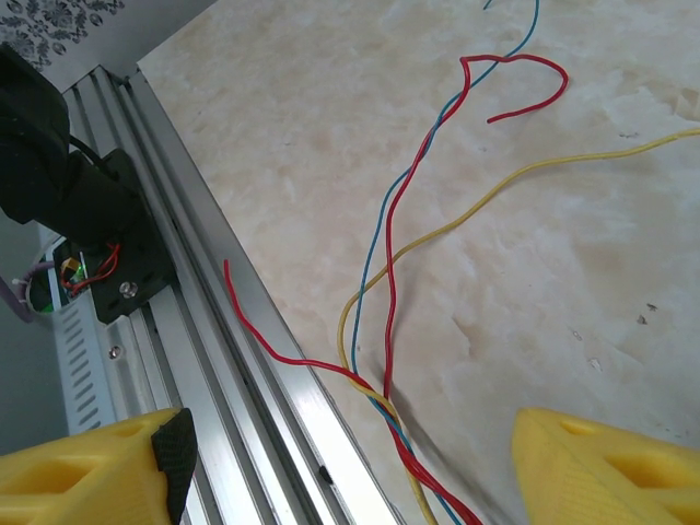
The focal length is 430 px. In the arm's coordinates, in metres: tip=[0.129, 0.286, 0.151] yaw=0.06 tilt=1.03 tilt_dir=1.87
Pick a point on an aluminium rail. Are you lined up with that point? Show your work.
Aluminium rail: pixel (209, 329)
Going straight down, the gripper lands at: (457, 477)
Gap right in the picture: about -0.160 m
Gap up in the picture: about 0.099 m
Picture right, in the arm's axes = (cos(yaw), sin(yaw)) = (cos(0.06), sin(0.06)) = (0.998, 0.060)
Picture up, in the arm's axes = (-sin(yaw), cos(yaw)) = (-0.060, 0.998)
Move = gap right * picture right + gap up * picture up = -0.160 * (0.998, 0.060) + 0.099 * (-0.060, 0.998) = (-0.166, 0.089) m
Goal = tip + move = (0.129, 0.286) + (-0.166, 0.089) = (-0.037, 0.375) m
Length of the move = sqrt((-0.166)^2 + 0.089^2) = 0.188 m
Lined up (within 0.02 m)? 0.188 >= 0.02, so no
